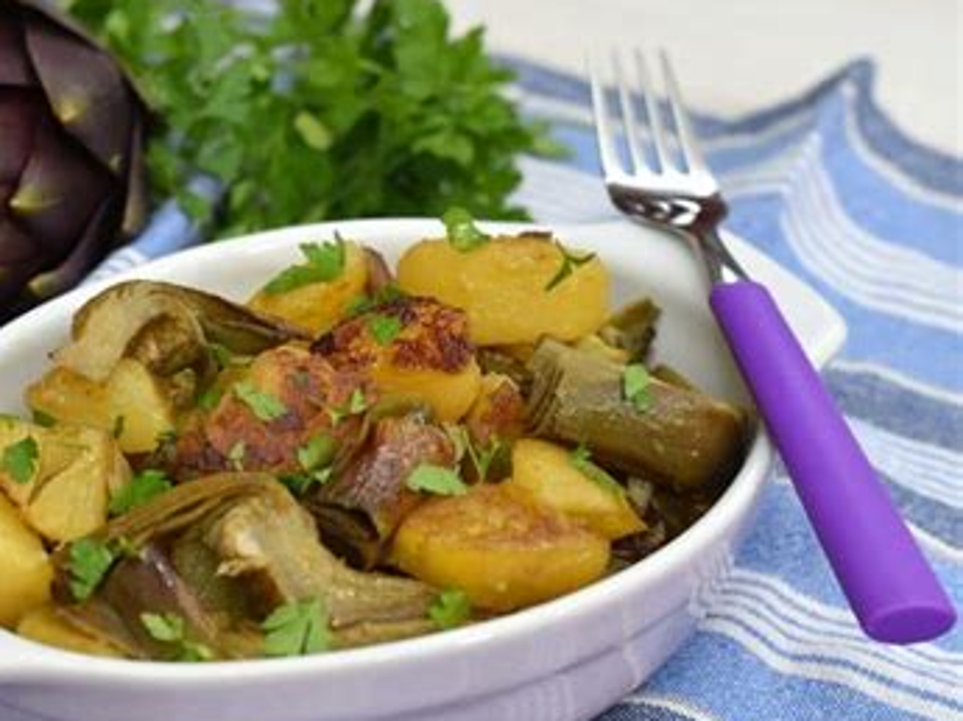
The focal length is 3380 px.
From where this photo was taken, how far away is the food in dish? Roughly 765 millimetres.
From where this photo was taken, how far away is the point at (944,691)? Roughly 806 millimetres.
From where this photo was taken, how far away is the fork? Roughly 799 millimetres.
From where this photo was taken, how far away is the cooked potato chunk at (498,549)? Roughly 735 millimetres.
